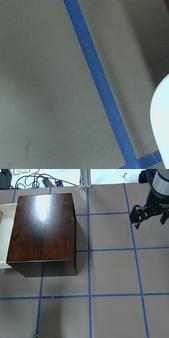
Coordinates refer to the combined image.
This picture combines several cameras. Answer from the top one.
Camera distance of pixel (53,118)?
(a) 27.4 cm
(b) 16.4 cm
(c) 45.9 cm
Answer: (a) 27.4 cm
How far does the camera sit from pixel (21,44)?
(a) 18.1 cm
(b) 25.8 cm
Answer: (b) 25.8 cm
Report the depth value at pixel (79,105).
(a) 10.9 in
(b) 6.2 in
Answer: (a) 10.9 in
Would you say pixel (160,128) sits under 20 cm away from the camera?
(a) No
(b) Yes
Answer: (b) Yes
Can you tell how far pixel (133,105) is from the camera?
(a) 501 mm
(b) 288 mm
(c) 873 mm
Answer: (b) 288 mm
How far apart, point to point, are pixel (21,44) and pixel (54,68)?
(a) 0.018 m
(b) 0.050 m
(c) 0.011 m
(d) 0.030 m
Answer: (d) 0.030 m
